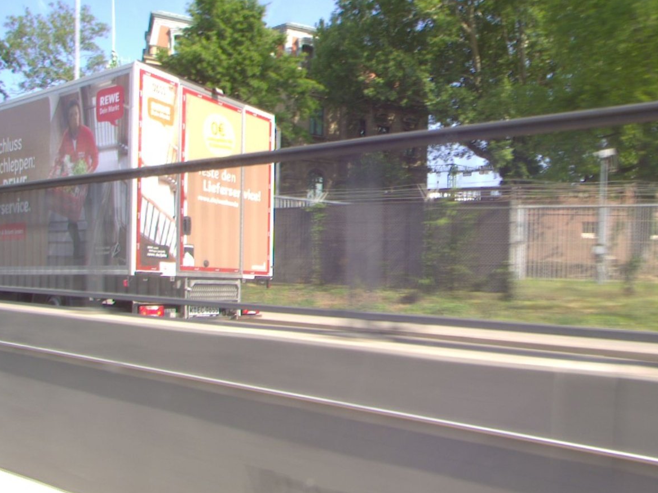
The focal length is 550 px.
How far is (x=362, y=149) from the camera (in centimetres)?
283

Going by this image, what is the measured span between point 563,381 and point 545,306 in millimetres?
5312

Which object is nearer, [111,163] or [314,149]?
[314,149]

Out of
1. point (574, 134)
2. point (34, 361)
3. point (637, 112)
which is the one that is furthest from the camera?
point (34, 361)

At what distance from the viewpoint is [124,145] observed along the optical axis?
6.42m

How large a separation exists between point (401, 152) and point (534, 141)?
68 centimetres

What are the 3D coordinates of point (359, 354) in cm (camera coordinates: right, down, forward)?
(15, 49, 258)

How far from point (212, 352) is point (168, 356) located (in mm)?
382

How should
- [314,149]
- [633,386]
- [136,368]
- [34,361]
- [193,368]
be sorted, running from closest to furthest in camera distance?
[314,149] < [193,368] < [136,368] < [34,361] < [633,386]

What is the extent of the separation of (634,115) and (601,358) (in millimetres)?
5550

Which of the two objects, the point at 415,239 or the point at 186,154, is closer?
the point at 186,154

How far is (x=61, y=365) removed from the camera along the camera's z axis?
4.18 m

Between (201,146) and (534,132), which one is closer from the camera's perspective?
(534,132)

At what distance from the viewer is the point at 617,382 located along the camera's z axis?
5.02 metres

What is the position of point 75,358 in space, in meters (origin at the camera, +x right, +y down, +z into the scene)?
(-1.76, 0.76, 4.09)

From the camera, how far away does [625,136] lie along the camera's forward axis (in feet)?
6.95

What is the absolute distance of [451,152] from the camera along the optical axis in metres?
2.58

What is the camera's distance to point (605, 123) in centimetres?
214

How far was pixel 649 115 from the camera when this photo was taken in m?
2.01

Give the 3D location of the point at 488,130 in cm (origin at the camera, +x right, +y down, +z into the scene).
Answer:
(70, -49, 240)

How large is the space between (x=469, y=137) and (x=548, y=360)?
4881 mm

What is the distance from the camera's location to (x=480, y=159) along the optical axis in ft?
8.09

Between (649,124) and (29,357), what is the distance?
4438 mm
